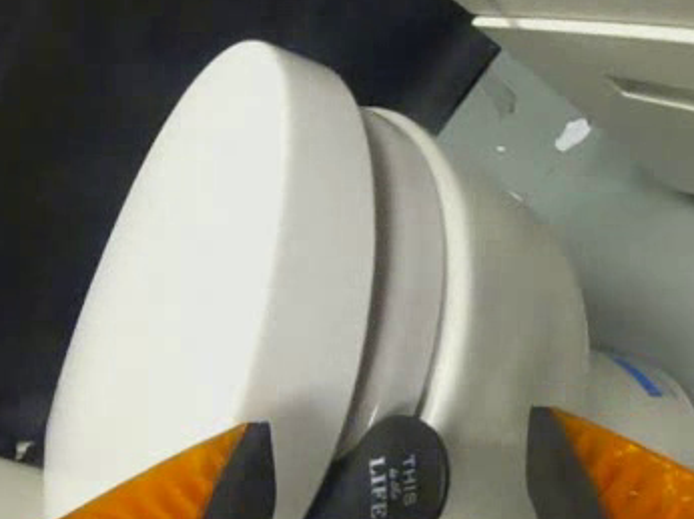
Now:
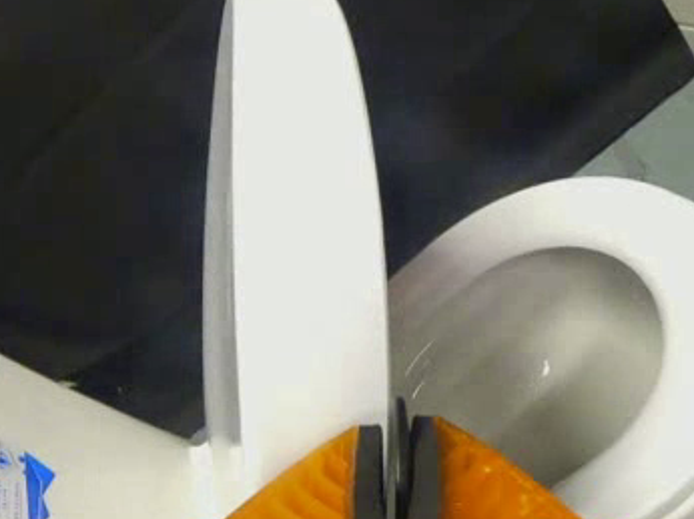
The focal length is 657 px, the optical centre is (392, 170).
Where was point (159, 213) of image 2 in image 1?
[54, 254]
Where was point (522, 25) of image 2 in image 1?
out of view
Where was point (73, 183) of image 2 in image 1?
out of view
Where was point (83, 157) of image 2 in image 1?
out of view
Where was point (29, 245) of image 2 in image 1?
out of view
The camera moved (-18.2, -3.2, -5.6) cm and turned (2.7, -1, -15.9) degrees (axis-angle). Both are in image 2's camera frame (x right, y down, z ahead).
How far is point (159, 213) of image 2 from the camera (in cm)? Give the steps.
Match in image 1: (54, 254)
Lens distortion: too large to triangulate
Depth: about 102.6 cm
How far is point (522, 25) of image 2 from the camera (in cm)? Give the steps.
Match in image 1: out of view, so can't triangulate
Depth: about 103.7 cm
